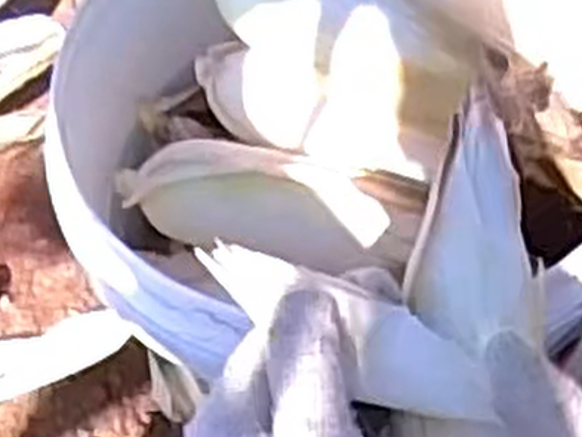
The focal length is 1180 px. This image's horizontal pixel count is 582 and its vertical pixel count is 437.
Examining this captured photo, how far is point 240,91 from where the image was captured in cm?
65.8

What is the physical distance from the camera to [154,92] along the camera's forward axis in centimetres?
70.7

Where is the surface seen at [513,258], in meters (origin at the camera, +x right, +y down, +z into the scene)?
(0.086, 0.016, 0.454)

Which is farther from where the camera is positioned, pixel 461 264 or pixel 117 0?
pixel 117 0

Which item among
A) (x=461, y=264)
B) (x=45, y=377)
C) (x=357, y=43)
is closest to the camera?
(x=461, y=264)

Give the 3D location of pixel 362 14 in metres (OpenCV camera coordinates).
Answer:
(0.036, -0.104, 0.614)

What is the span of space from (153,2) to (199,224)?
0.125 metres

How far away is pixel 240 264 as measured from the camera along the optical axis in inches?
16.26

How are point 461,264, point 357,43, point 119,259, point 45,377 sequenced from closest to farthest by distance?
1. point 461,264
2. point 119,259
3. point 357,43
4. point 45,377

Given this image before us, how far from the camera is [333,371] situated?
1.280 ft

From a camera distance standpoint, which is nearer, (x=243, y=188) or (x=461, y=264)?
(x=461, y=264)

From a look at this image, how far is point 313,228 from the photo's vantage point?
0.636 metres

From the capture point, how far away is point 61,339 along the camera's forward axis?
0.854 meters

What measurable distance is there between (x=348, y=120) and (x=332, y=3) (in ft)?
0.211

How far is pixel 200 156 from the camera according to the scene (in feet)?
2.118

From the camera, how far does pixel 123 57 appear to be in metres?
0.660

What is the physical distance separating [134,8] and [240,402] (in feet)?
1.042

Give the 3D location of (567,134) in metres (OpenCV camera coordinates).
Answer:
(0.145, -0.044, 0.621)

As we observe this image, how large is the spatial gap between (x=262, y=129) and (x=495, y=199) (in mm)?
220

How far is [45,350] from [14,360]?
24 millimetres

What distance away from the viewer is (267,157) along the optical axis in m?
0.643

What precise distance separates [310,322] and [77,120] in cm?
25.0
